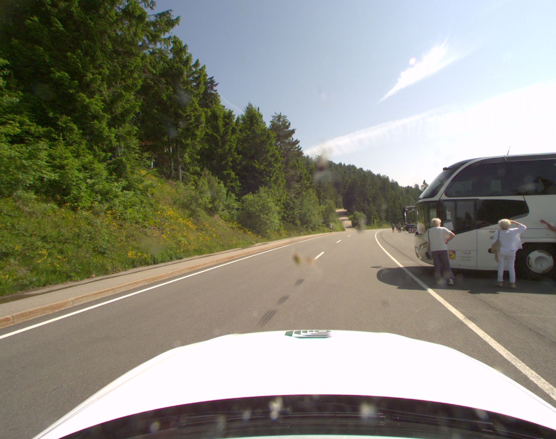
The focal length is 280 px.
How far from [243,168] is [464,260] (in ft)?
99.7

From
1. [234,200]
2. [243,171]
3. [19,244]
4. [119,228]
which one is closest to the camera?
[19,244]

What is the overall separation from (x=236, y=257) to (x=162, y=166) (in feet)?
76.1

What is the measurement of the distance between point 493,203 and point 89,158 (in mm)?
15853

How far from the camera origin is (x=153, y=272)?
9.42 m

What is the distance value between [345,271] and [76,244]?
8.81 meters

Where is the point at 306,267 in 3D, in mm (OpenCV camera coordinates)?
(1042, 1678, 9941)

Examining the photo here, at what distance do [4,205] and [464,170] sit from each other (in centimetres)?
1379

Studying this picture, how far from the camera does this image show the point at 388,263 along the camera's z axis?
10.5 meters

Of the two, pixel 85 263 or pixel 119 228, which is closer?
pixel 85 263

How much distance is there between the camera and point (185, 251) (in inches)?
555

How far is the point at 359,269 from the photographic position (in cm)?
921

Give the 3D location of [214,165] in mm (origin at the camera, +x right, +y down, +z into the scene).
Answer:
(-7059, -6075, 33015)

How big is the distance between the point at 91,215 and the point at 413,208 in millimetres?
12525

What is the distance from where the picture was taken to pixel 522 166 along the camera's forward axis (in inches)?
277

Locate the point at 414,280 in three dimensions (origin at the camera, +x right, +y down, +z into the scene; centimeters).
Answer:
(361, 160, 713)

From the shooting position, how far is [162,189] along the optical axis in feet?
71.3

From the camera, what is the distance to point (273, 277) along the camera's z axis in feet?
26.7

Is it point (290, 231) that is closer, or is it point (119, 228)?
point (119, 228)

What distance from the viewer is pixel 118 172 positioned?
15.1 metres

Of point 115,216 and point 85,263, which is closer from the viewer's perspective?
point 85,263

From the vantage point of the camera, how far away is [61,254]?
30.1 ft

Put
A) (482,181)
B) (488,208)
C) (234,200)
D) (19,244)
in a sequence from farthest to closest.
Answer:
(234,200), (482,181), (19,244), (488,208)
